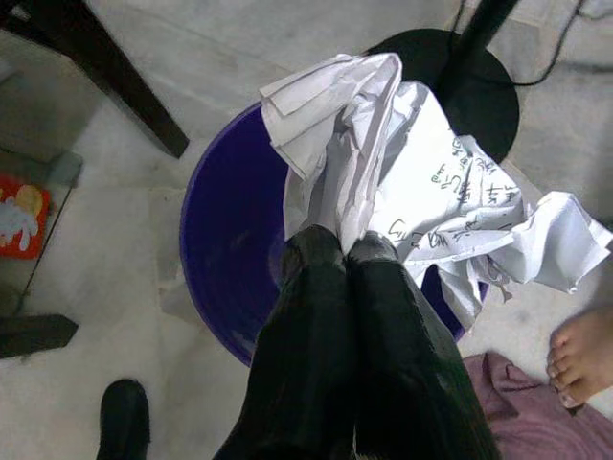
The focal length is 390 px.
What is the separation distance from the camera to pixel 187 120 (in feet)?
2.081

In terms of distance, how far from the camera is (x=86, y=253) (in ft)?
1.997

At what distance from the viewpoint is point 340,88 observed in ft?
0.386

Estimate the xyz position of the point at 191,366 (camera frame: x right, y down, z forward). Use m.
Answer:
(-0.173, 0.208, 0.586)

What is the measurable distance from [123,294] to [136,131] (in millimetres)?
262

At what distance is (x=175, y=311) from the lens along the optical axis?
0.596 metres

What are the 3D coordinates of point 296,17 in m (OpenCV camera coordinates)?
(-0.016, -0.358, 0.661)

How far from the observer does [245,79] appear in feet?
2.118

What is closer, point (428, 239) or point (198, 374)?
point (428, 239)

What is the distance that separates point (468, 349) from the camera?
1.955 ft

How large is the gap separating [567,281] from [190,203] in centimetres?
25.5

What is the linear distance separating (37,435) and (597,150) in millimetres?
987

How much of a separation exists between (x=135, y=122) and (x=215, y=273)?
0.914 feet

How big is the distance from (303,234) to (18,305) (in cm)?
67.1

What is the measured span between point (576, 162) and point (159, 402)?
30.24 inches

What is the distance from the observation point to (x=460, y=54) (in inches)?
19.65

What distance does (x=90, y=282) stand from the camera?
1.977 feet

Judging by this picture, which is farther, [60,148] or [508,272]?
[60,148]

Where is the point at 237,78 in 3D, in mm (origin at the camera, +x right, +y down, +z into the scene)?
(-114, -248, 646)

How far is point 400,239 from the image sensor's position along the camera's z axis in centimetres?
13.0

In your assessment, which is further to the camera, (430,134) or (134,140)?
(134,140)
